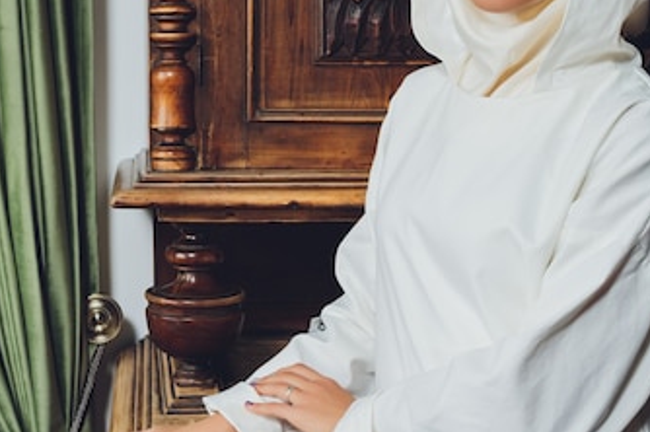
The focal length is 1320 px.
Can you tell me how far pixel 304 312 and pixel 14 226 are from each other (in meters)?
0.50

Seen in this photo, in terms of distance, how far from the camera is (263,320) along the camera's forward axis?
2216mm

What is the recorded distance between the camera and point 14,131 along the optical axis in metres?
2.04

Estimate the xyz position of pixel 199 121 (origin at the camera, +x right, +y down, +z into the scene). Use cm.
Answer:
(-17, -13, 176)

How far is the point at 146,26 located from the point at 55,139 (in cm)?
27

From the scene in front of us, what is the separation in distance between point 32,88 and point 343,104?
0.57 meters

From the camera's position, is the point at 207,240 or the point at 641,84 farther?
the point at 207,240

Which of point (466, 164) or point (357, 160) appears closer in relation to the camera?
point (466, 164)

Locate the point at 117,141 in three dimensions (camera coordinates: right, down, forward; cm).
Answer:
(-35, -13, 223)

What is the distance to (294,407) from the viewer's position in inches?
61.5

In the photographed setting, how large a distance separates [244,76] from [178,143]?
0.13 metres

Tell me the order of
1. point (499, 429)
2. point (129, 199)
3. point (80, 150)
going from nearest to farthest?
point (499, 429), point (129, 199), point (80, 150)

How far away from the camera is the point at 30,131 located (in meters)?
2.07

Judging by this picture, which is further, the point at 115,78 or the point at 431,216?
the point at 115,78

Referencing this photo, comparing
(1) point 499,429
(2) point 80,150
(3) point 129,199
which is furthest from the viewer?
(2) point 80,150

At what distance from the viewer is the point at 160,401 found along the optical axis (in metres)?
1.81

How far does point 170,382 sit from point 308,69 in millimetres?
491

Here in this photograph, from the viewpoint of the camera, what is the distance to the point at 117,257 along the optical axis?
225cm

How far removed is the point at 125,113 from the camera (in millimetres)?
2222

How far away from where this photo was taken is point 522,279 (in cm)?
137

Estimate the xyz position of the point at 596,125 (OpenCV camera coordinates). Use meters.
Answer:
(0.27, -0.09, 1.34)

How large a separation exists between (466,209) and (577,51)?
0.66 ft

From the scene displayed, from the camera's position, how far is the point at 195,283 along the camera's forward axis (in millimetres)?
1810
